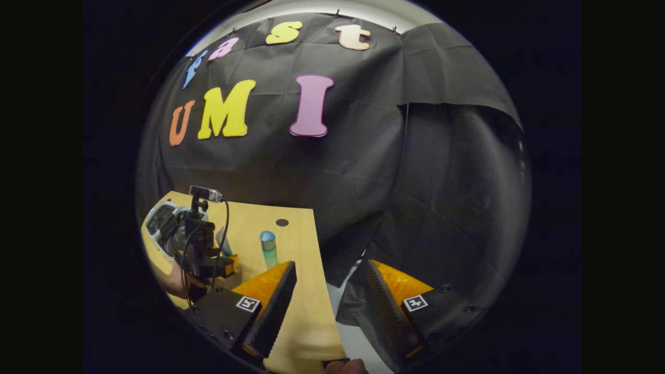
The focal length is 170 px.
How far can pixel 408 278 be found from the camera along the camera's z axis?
10.1 cm

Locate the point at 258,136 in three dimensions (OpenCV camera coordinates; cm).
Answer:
(-31.6, -34.2, 67.7)

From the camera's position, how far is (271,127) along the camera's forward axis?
0.666 meters

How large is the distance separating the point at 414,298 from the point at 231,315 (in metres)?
0.097

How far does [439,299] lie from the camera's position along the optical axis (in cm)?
6.5

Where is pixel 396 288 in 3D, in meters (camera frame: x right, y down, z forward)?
(0.044, 0.063, 0.092)

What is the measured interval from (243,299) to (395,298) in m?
0.087

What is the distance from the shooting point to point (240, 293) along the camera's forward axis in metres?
0.082

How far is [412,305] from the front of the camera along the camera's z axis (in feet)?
0.216

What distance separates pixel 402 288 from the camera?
0.298ft

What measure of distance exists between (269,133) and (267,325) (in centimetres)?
78.5

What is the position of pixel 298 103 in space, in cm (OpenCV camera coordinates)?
(-13.2, -50.0, 63.2)

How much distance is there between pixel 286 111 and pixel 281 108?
0.027m

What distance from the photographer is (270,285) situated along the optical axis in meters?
0.098

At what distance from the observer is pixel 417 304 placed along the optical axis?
0.066m

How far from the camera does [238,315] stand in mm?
56
